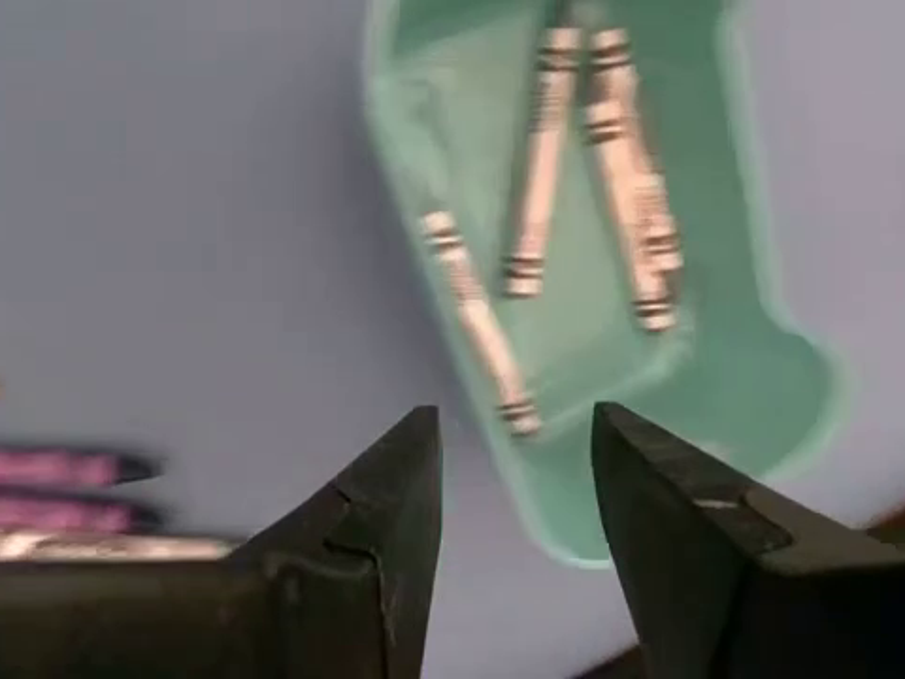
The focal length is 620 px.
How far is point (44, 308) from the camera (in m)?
0.158
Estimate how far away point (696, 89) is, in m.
0.179
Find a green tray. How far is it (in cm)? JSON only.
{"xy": [728, 378], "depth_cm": 20.7}
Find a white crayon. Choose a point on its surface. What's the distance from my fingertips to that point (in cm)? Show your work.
Where the fingertips would meet: pixel (516, 444), depth ≈ 10.9 cm
White crayon: pixel (477, 314), depth ≈ 18.8 cm
Forward = object depth - fingertip depth = 18.8 - 10.9 = 7.9 cm
Right of the fingertips ≈ -0.4 cm
Down from the fingertips ≈ -2.6 cm
Total distance = √(forward² + right² + down²) = √(7.9² + (-0.4)² + (-2.6)²) = 8.3 cm
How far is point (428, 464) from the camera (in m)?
0.093
